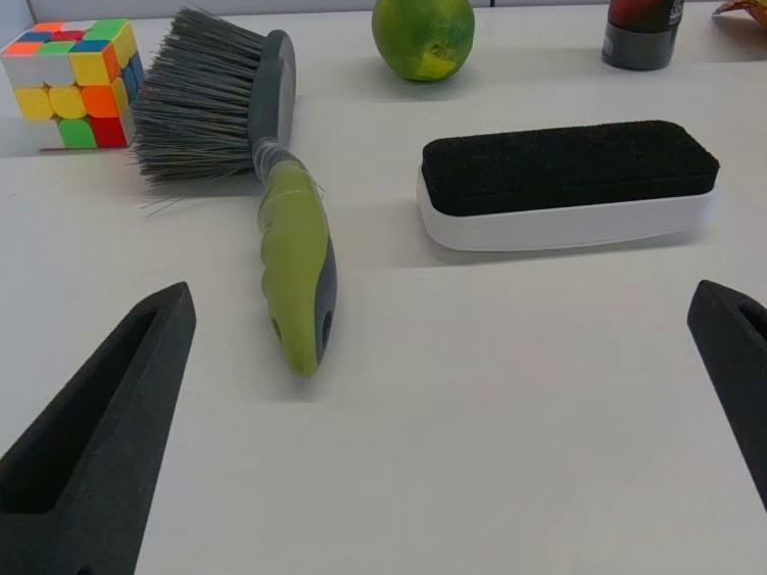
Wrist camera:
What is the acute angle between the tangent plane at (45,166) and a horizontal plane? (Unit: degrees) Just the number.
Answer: 0
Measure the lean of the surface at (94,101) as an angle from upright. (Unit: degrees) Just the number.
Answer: 3
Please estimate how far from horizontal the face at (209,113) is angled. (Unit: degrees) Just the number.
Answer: 23
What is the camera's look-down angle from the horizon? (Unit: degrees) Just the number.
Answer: 38
